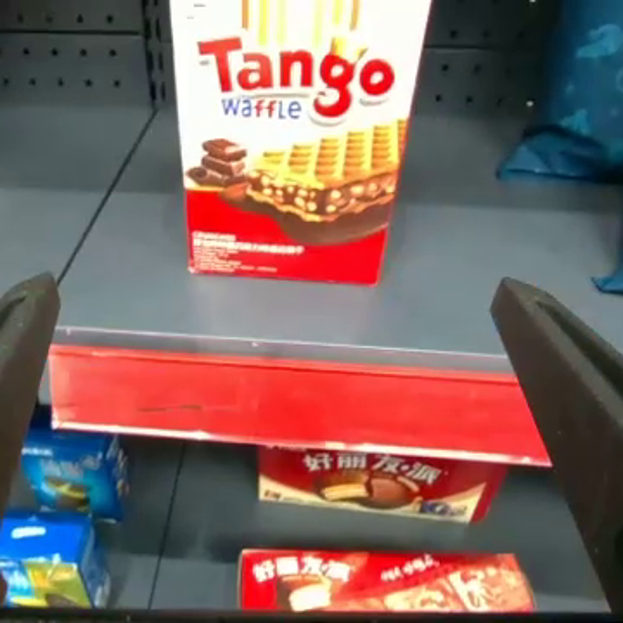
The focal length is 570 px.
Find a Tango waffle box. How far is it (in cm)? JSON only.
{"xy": [298, 68], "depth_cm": 24.8}
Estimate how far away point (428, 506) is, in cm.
63.9
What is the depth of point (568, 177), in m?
0.389
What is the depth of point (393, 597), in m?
0.472
